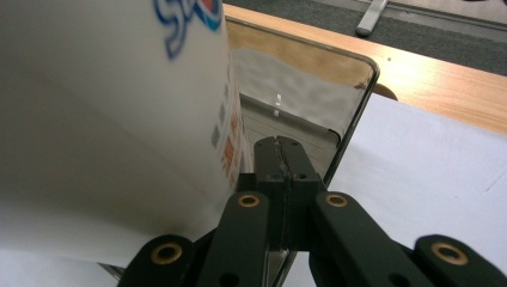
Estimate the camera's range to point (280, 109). The depth is 225 mm.
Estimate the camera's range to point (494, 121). The depth is 230 mm.
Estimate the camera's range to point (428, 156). The depth is 195 mm.
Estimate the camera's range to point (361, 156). The depth is 198 mm.
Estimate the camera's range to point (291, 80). The depth is 192 mm.
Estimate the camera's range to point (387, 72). The depth is 267 mm.
